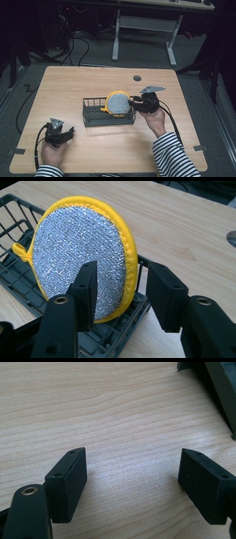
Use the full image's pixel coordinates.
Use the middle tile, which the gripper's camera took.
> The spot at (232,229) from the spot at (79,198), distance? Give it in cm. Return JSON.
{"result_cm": 29.5}
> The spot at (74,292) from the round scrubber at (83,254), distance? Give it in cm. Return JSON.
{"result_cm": 6.4}
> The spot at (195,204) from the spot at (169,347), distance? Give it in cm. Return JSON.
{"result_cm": 29.6}
